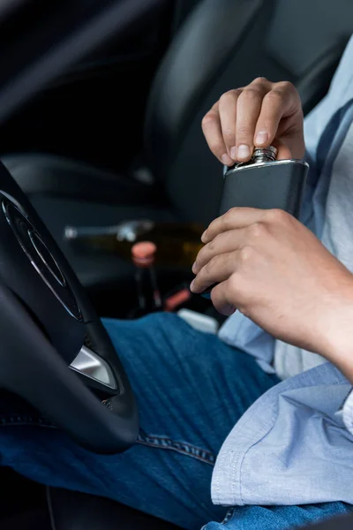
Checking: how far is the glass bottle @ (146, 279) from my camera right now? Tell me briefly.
Estimated at 4.6 feet.

